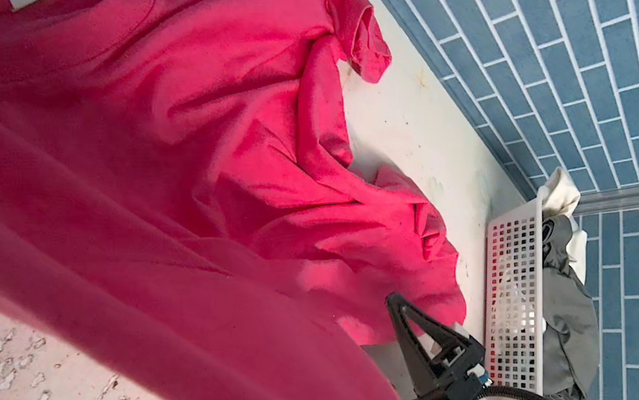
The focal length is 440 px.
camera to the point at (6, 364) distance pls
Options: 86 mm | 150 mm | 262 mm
262 mm
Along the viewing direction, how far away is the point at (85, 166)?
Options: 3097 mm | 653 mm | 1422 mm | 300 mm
300 mm
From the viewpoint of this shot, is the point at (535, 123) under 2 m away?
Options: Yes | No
Yes
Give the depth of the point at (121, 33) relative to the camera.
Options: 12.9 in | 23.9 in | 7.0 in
12.9 in
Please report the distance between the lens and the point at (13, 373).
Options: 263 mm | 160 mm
263 mm
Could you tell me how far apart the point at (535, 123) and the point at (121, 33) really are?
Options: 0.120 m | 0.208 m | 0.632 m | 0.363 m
0.632 m
